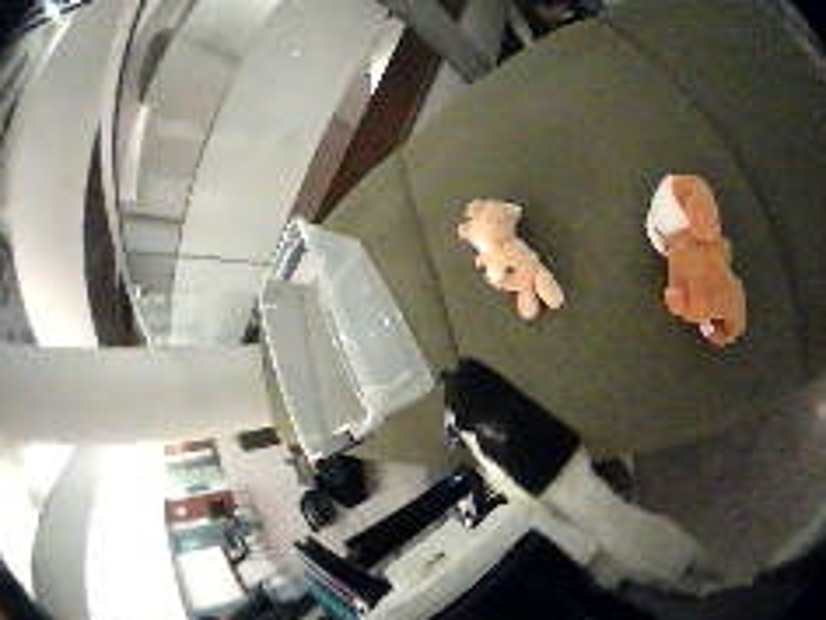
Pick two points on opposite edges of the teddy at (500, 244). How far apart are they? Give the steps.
Actual size ≈ 18.0 cm
Endpoints: (480, 202), (536, 315)
Size in pixels = √((536 − 480)² + (315 − 202)²) = 126 px
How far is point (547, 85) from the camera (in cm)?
35.3
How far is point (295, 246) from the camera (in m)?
0.589
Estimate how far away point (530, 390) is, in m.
0.382
